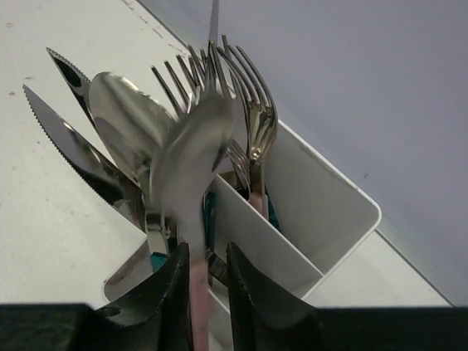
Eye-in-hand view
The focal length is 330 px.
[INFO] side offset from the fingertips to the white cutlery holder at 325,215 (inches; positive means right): 3
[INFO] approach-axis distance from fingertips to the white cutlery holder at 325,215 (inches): 2
